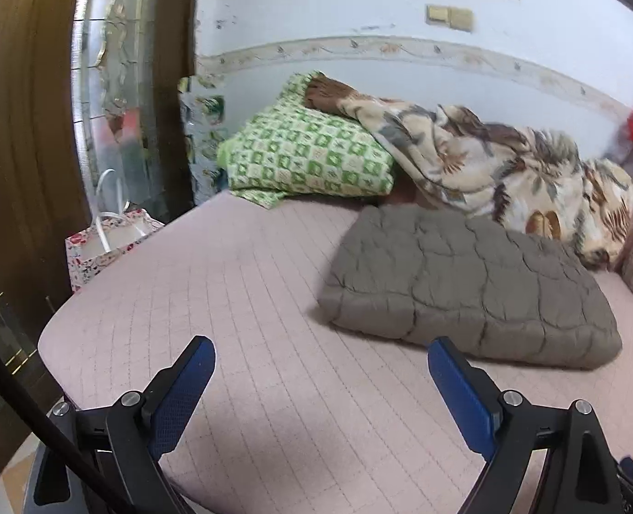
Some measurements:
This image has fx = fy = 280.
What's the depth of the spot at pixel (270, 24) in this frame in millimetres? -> 861 millimeters
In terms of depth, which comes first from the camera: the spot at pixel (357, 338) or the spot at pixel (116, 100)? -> the spot at pixel (357, 338)
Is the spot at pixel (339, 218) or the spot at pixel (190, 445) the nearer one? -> the spot at pixel (190, 445)
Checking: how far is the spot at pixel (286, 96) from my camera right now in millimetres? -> 882 millimeters
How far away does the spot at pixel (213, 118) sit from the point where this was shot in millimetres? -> 957 millimeters
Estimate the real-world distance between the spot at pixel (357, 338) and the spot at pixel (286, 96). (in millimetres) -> 860 millimeters
